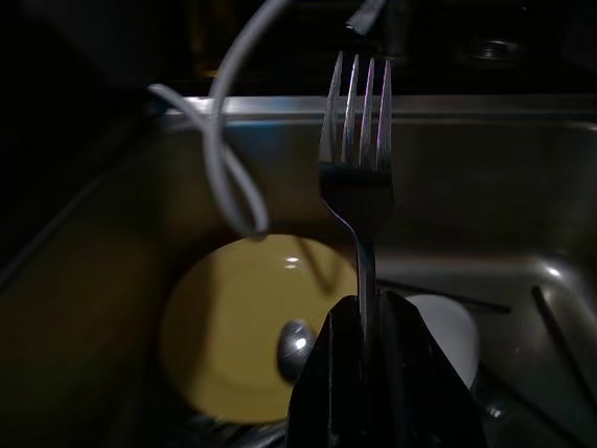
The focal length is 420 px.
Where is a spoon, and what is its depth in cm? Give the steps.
Position in the image: (293, 344)
Endpoints: (280, 374), (304, 321)
Size in the image = sqrt((304 - 280)^2 + (374 - 321)^2) = 58 px
Real size: about 5.8 cm
Distance from the camera = focal length * real size / size in the image = 420 * 5.8 / 58 = 42.0 cm
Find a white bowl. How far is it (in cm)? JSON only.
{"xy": [450, 329], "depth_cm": 33.9}
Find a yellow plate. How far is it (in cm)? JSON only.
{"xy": [246, 318], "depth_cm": 43.3}
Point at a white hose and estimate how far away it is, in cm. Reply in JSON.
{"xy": [213, 142], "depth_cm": 30.8}
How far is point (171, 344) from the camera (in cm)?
40.2
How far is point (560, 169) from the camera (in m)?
0.43
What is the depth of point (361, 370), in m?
0.07
